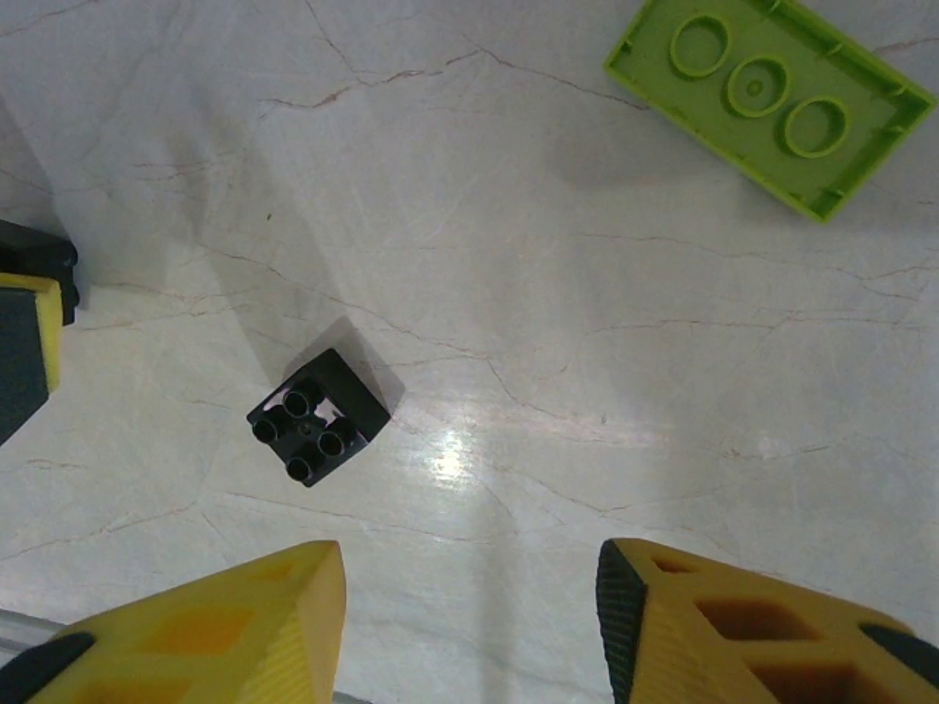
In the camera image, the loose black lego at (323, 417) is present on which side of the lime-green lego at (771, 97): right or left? Left
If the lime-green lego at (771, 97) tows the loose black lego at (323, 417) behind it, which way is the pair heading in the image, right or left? Right
